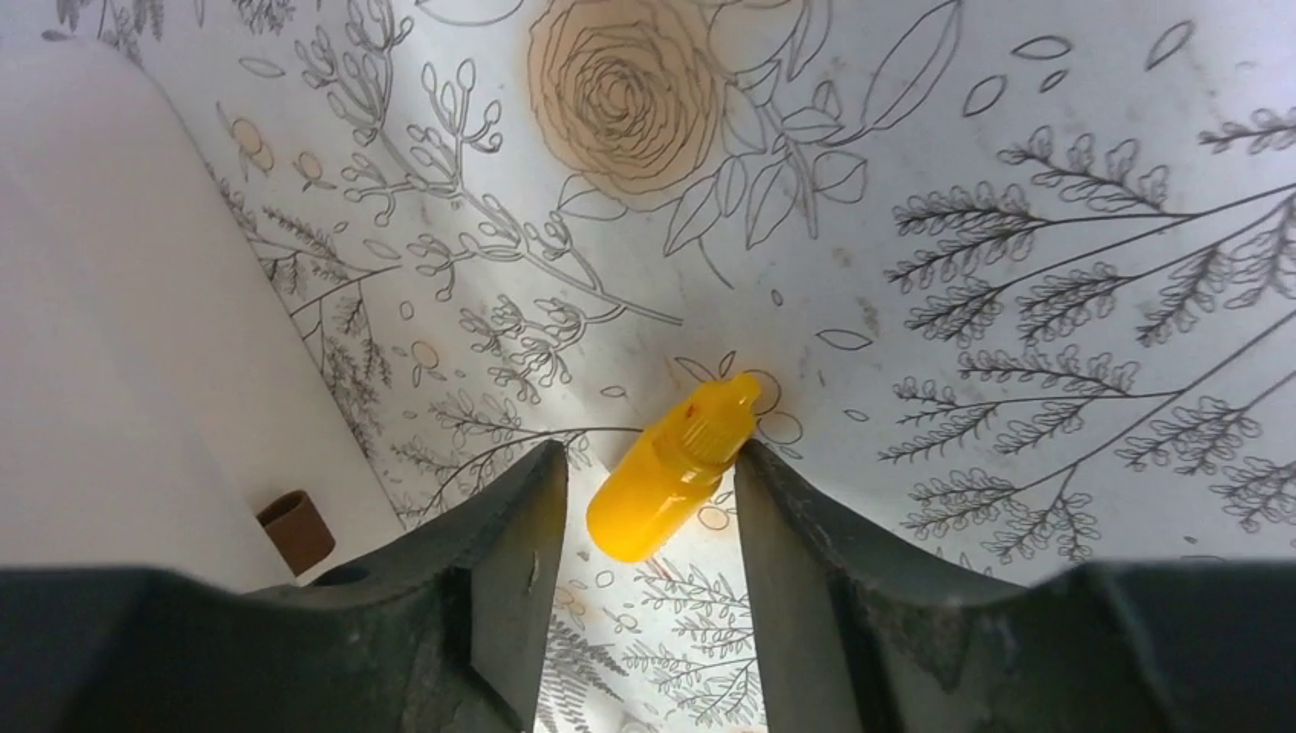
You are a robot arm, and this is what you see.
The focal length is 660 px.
Query: How wide do my fingers need to spread to hold the yellow tube at (664, 481) in centimeters?
Result: 2.0 cm wide.
